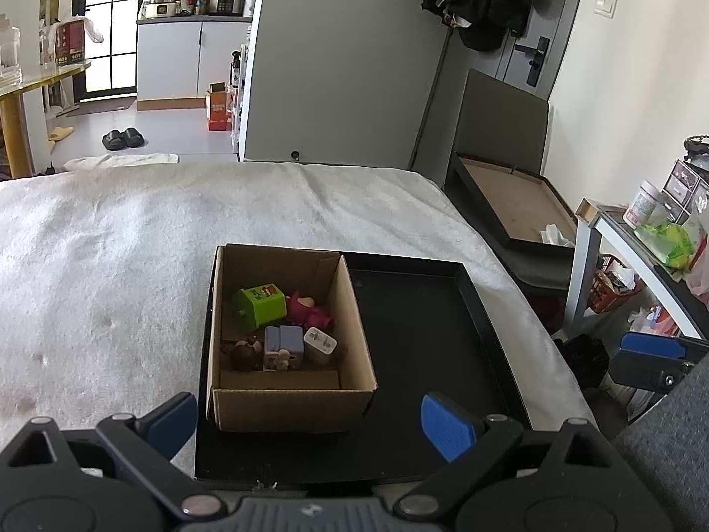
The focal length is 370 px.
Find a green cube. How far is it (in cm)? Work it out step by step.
Pixel: (261, 305)
Edge pixels: (237, 313), (285, 298)
Apparent size = sqrt((285 - 237)^2 + (313 - 298)^2) = 50 px
Real size ≈ 5.7 cm
Distance = focal length * real size / apparent size = 370 * 5.7 / 50 = 42.2 cm
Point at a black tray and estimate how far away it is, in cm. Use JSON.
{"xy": [430, 336], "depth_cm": 48.7}
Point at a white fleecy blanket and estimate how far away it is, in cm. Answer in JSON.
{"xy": [61, 293], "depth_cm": 43.7}
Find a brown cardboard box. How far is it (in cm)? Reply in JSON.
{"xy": [314, 399], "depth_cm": 30.6}
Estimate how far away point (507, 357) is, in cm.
48.0
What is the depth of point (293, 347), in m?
0.39
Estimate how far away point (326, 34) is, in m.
1.26
